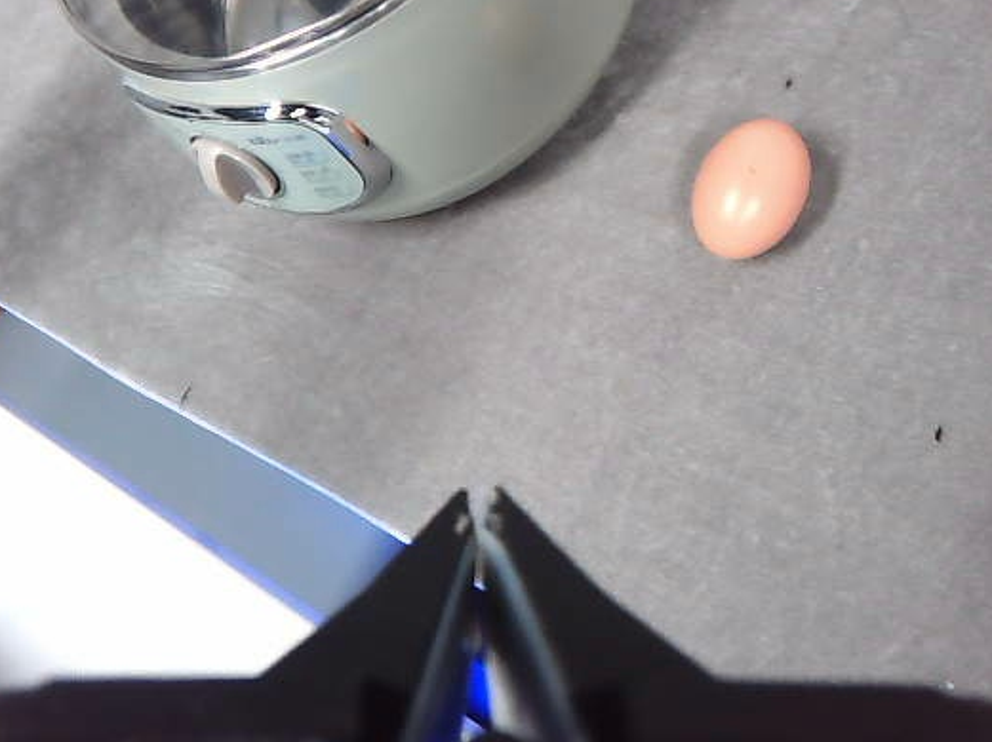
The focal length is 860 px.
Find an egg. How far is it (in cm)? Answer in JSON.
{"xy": [753, 181], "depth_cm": 33.7}
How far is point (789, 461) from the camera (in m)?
0.330
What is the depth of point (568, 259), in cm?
39.4
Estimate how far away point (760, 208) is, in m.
0.335
